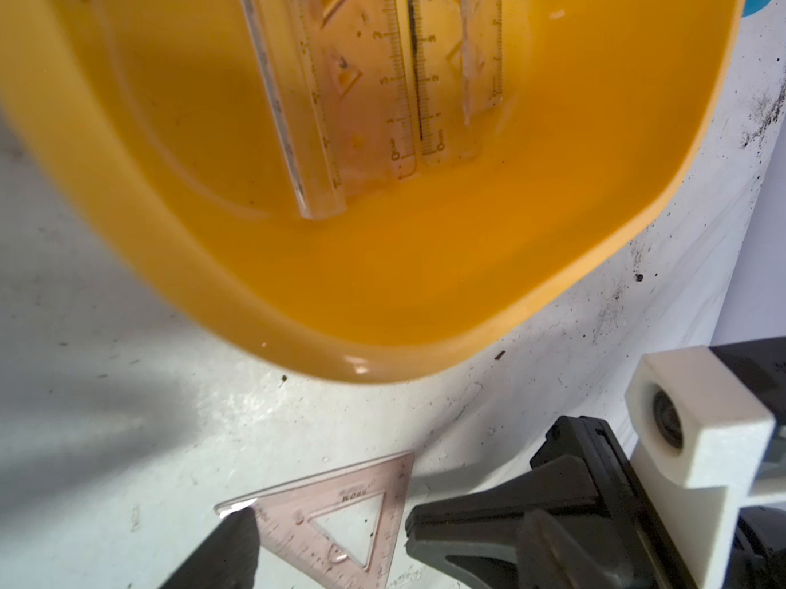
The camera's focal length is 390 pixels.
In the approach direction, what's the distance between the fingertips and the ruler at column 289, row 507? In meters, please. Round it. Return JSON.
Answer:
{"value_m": 0.03}
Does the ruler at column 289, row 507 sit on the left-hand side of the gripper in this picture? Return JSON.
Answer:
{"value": true}
